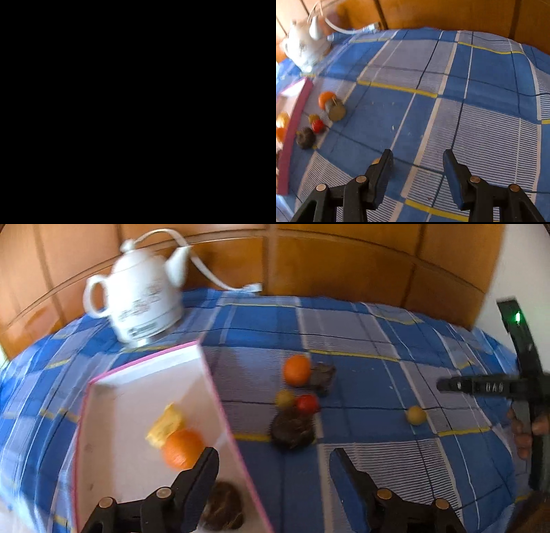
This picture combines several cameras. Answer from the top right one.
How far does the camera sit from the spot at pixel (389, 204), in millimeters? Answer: 139 mm
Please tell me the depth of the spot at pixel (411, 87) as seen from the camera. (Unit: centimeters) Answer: 22.8 cm
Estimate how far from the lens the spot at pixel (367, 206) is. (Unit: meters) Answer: 0.060 m
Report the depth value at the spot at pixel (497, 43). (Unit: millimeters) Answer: 252 mm
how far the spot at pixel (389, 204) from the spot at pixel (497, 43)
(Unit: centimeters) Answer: 36.9 cm
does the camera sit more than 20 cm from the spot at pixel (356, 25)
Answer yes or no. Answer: yes
